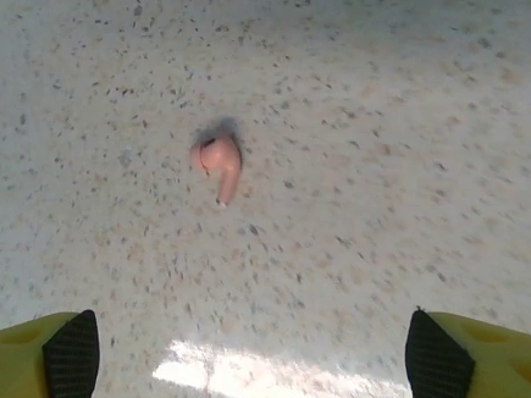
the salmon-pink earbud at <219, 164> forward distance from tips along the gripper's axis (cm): 11.9
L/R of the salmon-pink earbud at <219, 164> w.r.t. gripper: left
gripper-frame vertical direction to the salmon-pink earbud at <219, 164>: down
